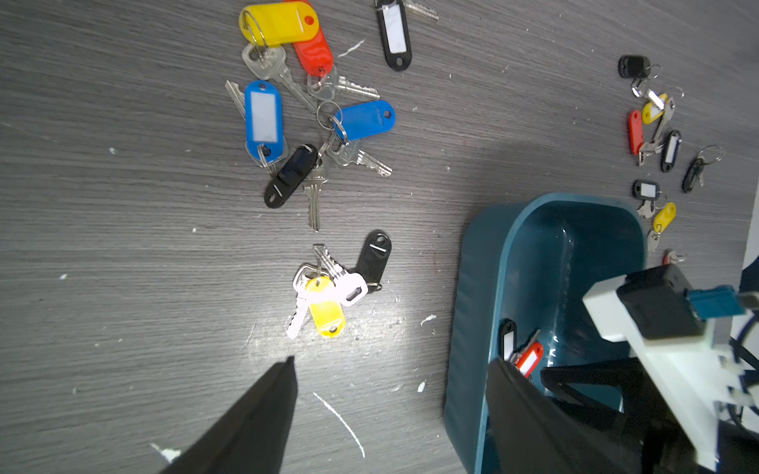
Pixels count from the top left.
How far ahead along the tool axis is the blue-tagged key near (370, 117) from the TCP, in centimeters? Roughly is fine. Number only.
15

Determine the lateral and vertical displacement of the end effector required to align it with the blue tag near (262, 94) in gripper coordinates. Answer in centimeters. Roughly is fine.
left by 8; up by 8

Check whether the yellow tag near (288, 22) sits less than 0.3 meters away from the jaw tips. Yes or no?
yes

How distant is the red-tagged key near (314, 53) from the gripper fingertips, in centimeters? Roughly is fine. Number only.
19

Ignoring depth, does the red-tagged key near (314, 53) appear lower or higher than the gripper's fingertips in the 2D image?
higher

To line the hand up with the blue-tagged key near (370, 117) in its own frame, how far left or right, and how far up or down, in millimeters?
left by 11; up by 68

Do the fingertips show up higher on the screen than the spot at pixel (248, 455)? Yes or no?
yes

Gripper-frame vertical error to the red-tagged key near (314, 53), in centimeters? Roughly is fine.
up by 11

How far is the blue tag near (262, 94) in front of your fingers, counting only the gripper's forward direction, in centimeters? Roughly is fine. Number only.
13

